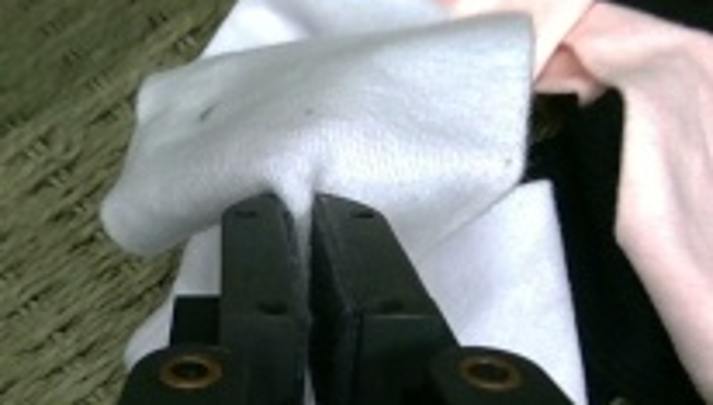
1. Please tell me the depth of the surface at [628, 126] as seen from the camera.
The surface at [628, 126] sits about 0.197 metres away.
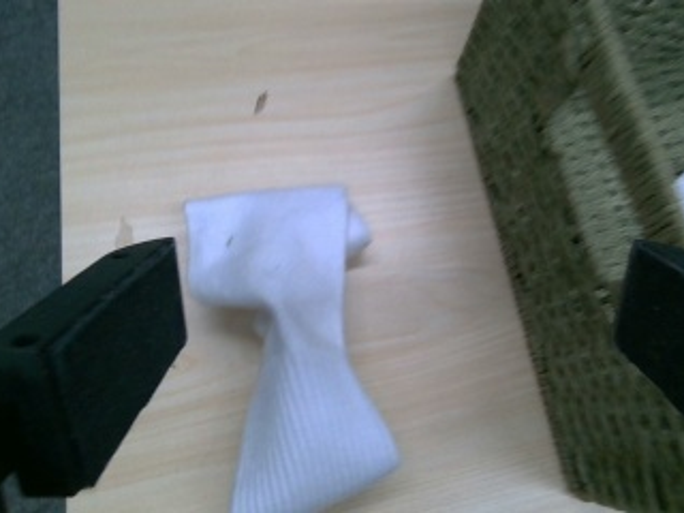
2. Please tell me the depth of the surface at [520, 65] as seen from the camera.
The surface at [520, 65] sits about 0.222 metres away.
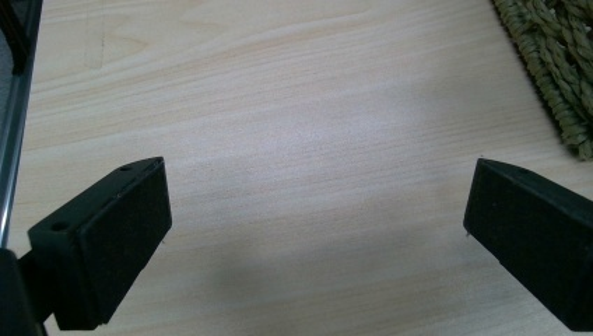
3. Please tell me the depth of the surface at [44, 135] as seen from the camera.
The surface at [44, 135] sits about 0.143 metres away.
